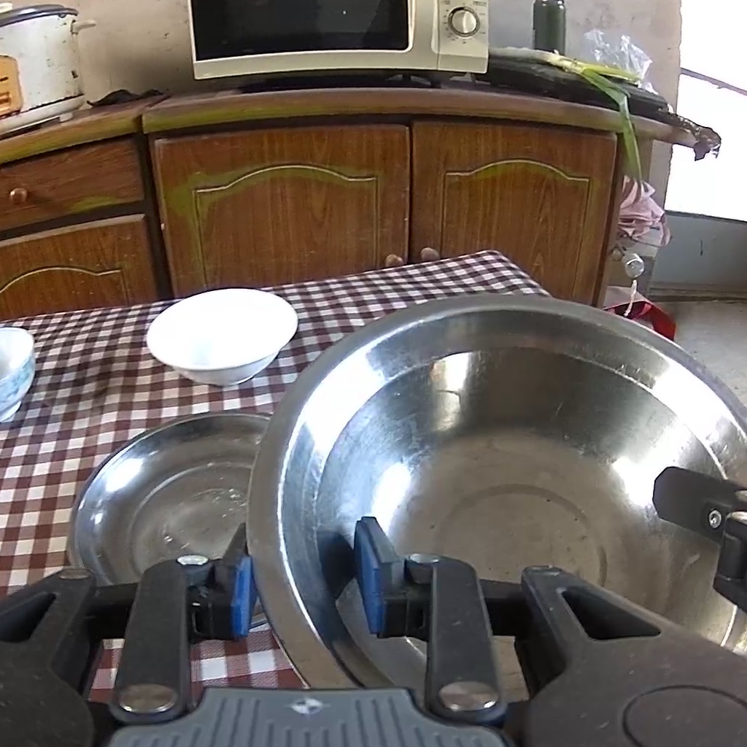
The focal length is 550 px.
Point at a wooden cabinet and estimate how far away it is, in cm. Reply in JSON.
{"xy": [284, 206], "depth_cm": 75.8}
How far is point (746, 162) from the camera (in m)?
1.396
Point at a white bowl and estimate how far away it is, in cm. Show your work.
Location: (222, 338)
Edge pixels: (147, 343), (294, 333)
Size in the image = √((294 - 147)² + (343 - 333)²) = 147 px
Physical size ≈ 14.8 cm
Depth = focal length × physical size / size in the image = 550 × 14.8 / 147 = 55.4 cm
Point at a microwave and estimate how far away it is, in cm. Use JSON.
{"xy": [335, 2], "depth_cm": 63.8}
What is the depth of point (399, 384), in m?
0.181
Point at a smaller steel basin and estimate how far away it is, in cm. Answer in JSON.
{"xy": [168, 498], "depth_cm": 42.0}
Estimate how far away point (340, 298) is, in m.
0.684
